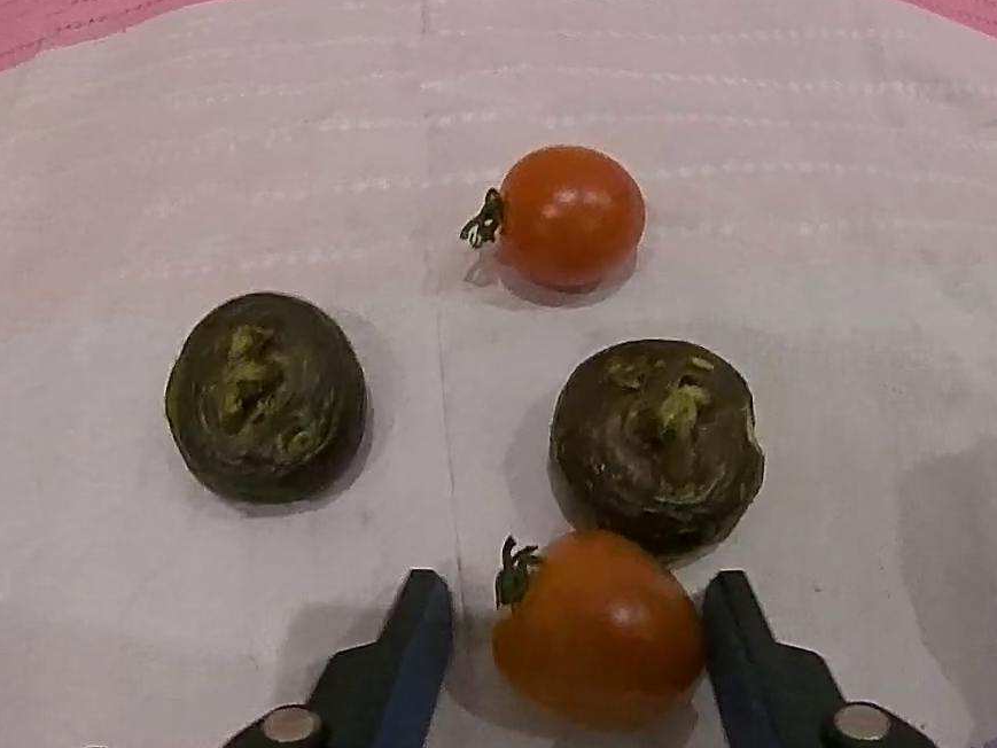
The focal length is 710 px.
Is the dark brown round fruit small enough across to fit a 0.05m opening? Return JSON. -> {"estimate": true}
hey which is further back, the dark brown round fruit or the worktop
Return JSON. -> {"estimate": "worktop"}
